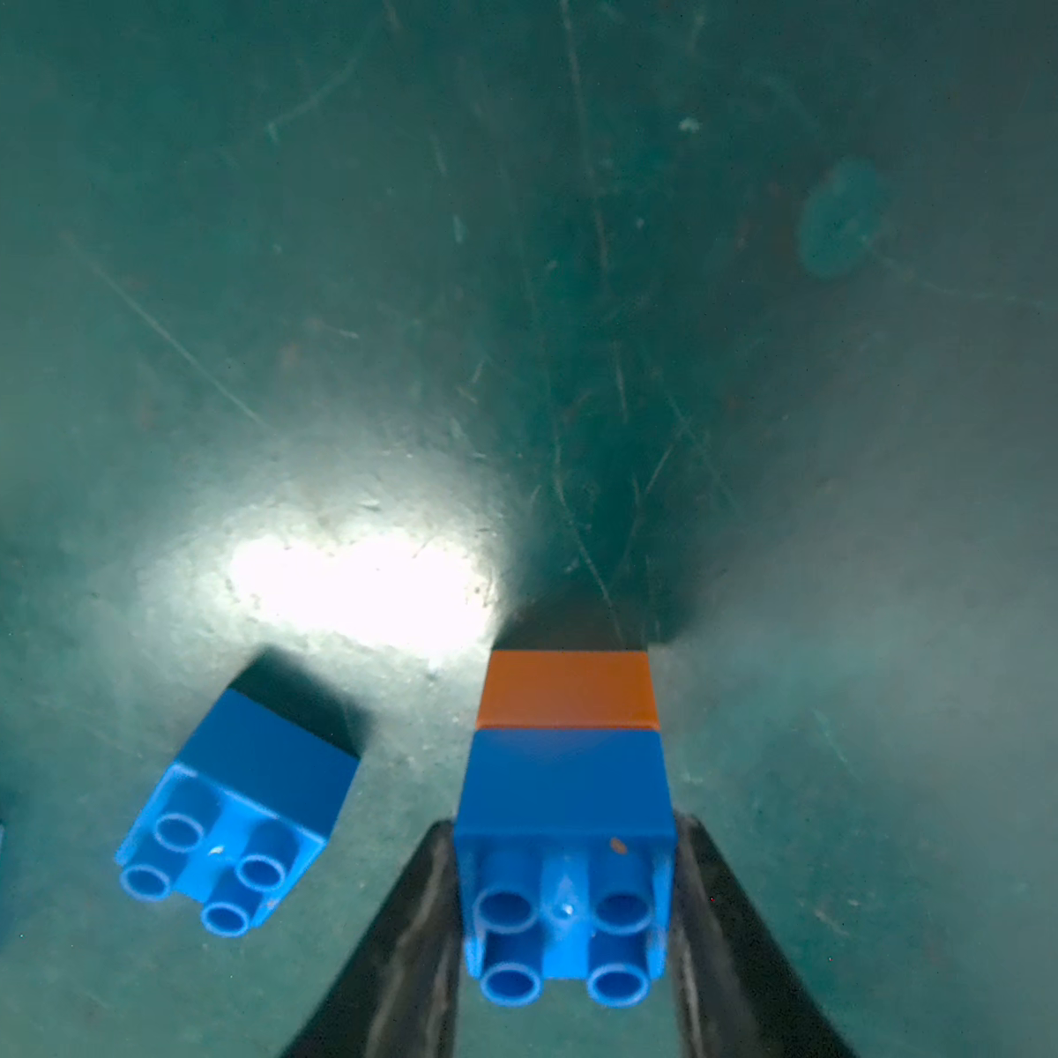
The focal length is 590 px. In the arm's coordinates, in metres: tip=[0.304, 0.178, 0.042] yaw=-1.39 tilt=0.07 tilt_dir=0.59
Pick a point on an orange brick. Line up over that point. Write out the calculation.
Orange brick: pixel (546, 689)
Going straight down, the gripper lands at: (553, 858)
Offset right in the image: about -0.002 m
Offset up in the image: about 0.014 m
Image right, in the arm's axes = (cos(yaw), sin(yaw)) = (cos(-1.39), sin(-1.39)) = (0.180, -0.984)
Image up, in the arm's axes = (-sin(yaw), cos(yaw)) = (0.984, 0.180)
Move = offset right * image right + offset up * image up = -0.002 * (0.180, -0.984) + 0.014 * (0.984, 0.180) = (0.013, 0.004) m
New position = tip + move = (0.304, 0.178) + (0.013, 0.004) = (0.317, 0.182) m
Distance to move = sqrt(0.013^2 + 0.004^2) = 0.014 m
Lined up to begin with (within 0.02 m)? 0.014 < 0.02, so yes
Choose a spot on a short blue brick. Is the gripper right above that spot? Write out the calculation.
Short blue brick: pixel (234, 824)
Going straight down, the gripper lands at: (553, 858)
Offset right in the image: about -0.062 m
Offset up in the image: about -0.012 m, ignoring height (the point only appears above the landing spot because of the viewpoint)
Image right, in the arm's axes = (cos(yaw), sin(yaw)) = (cos(-1.39), sin(-1.39)) = (0.180, -0.984)
Image up, in the arm's axes = (-sin(yaw), cos(yaw)) = (0.984, 0.180)
Move = offset right * image right + offset up * image up = -0.062 * (0.180, -0.984) + (-0.012) * (0.984, 0.180) = (-0.023, 0.059) m
New position = tip + move = (0.304, 0.178) + (-0.023, 0.059) = (0.281, 0.237) m
Distance to move = sqrt((-0.023)^2 + 0.059^2) = 0.063 m
Lined up (within 0.02 m)? 0.063 >= 0.02, so no
